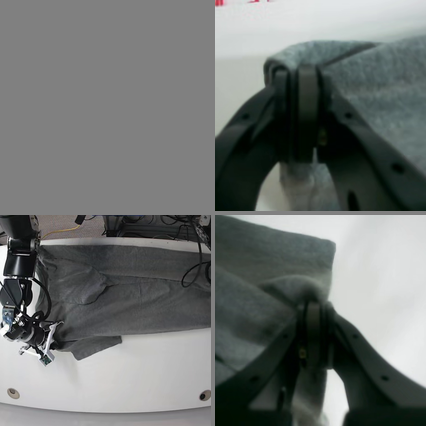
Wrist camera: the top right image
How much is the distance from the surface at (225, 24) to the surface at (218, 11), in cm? Approx. 1.5 cm
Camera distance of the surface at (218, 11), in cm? Approx. 20.7 cm
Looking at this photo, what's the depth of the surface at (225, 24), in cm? Approx. 20.6 cm
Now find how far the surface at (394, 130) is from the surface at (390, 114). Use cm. Approx. 1.1 cm
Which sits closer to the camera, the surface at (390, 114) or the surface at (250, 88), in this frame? The surface at (390, 114)
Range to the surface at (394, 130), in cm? Approx. 16.3 cm
